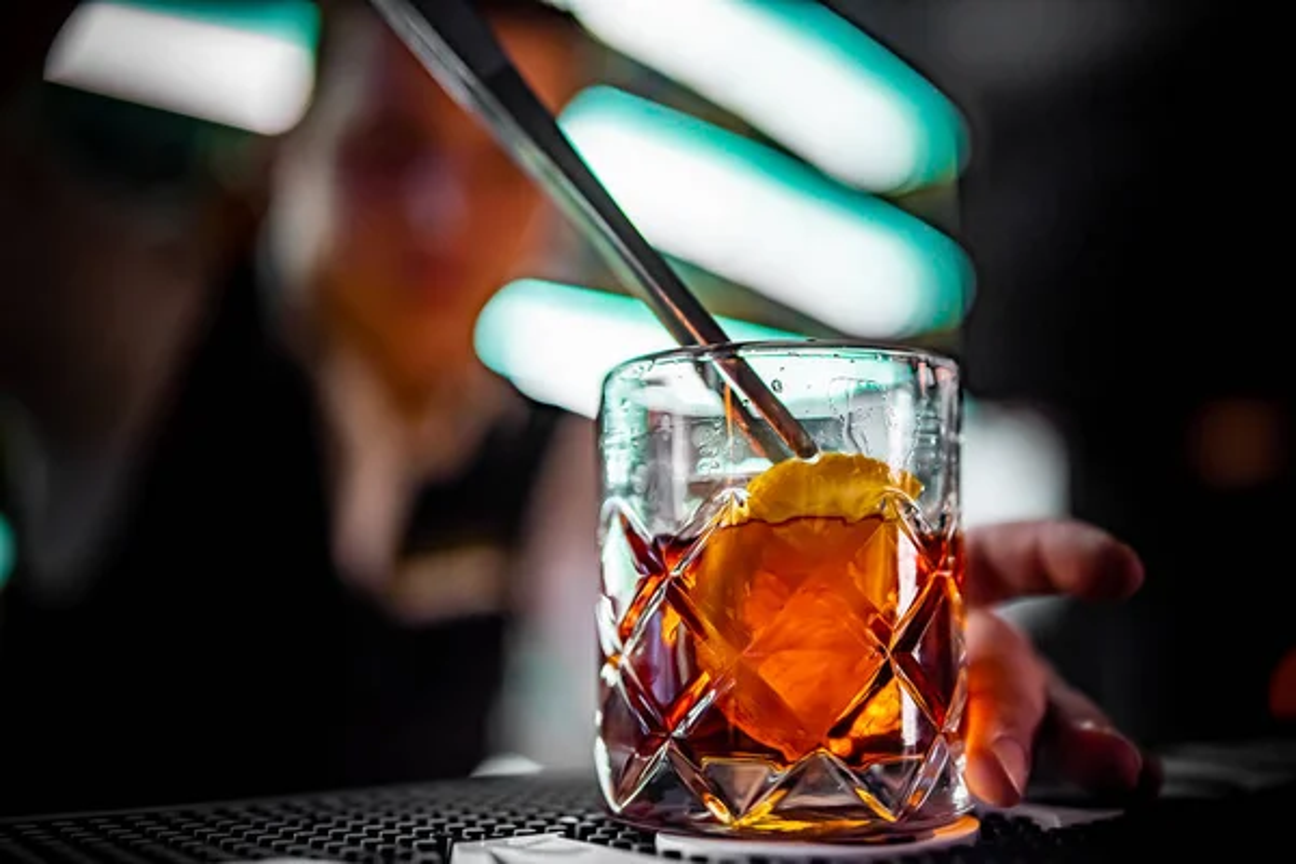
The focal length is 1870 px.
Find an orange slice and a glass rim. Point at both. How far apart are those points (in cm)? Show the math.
Orange slice: pixel (802, 597), depth ≈ 40.8 cm
Glass rim: pixel (787, 348), depth ≈ 41.8 cm
Difference in the image plane ≈ 5.5 cm
Depth difference = 41.8 − 40.8 = 1.0 cm
Straight-line distance = √(difference in the image plane² + depth difference²) = √(5.5² + 1.0²) = 5.6 cm
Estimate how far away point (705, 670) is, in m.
0.41
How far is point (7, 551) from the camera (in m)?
0.55
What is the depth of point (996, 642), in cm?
49.2
